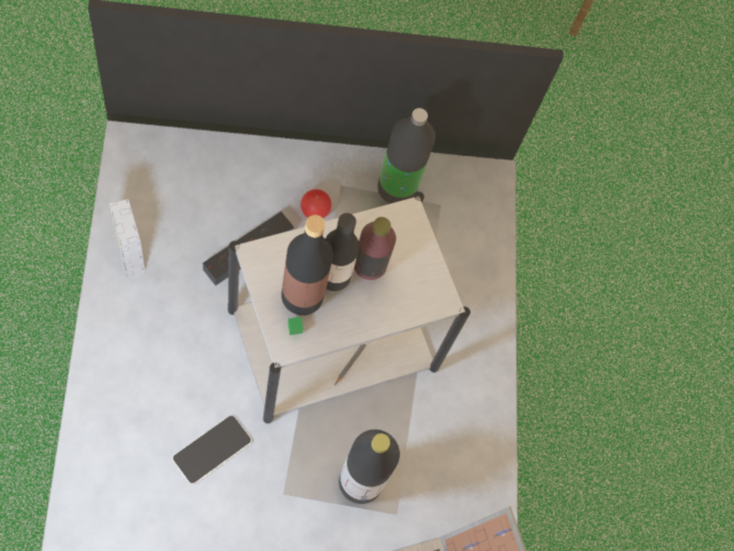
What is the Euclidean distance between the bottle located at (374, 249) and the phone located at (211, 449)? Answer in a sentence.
The bottle located at (374, 249) and the phone located at (211, 449) are 0.57 m apart.
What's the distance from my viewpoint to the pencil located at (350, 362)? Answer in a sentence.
The camera's distance to the pencil located at (350, 362) comes out to 2.34 m.
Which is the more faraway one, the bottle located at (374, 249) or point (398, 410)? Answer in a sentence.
Of the pair the bottle located at (374, 249) and point (398, 410), the one farther out is point (398, 410).
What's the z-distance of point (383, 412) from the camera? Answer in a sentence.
Point (383, 412) sits 2.33 m from the camera.
